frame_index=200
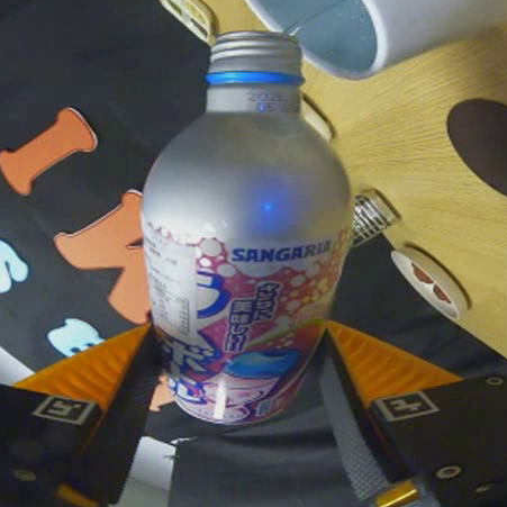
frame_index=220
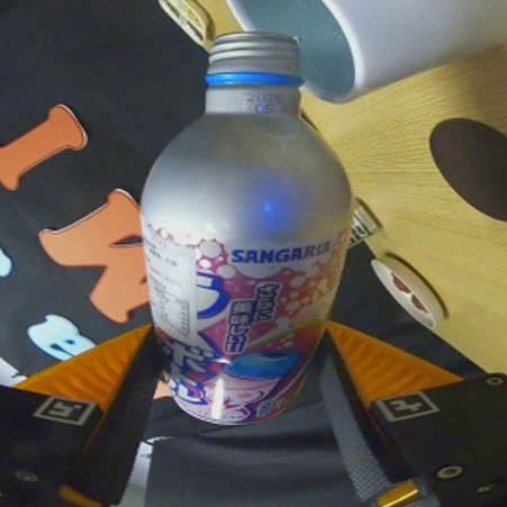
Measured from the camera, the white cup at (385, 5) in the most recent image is 7.3 centimeters away.
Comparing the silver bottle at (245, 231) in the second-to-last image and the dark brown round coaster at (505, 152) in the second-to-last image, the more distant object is the dark brown round coaster.
